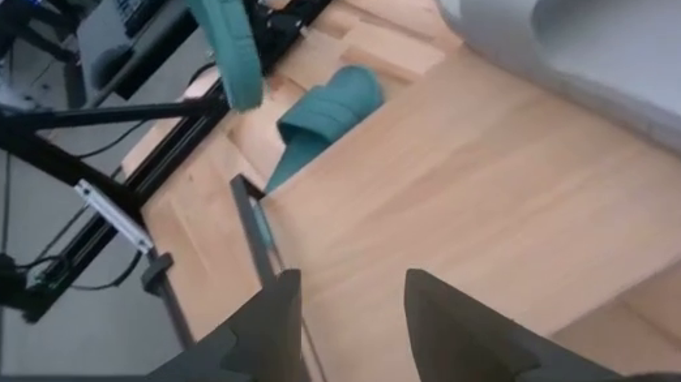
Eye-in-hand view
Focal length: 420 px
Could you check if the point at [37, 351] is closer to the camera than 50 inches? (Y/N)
N
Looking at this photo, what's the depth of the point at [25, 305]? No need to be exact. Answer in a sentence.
From the viewpoint of this photo, the point at [25, 305] is 28 inches away.
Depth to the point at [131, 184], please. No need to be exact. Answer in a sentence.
The point at [131, 184] appears at a camera distance of 29 inches.
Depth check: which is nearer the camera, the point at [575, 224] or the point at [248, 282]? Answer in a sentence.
Of the point at [575, 224] and the point at [248, 282], the one in front from the camera's view is the point at [575, 224].
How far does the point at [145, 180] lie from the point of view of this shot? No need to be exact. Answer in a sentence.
Along the camera's viewing axis, the point at [145, 180] is 29 inches out.
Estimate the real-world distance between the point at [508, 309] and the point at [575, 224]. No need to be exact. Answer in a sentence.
From the point at [508, 309] to the point at [575, 224] it is 2 inches.
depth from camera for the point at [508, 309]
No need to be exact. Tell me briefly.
The point at [508, 309] sits 8 inches from the camera.
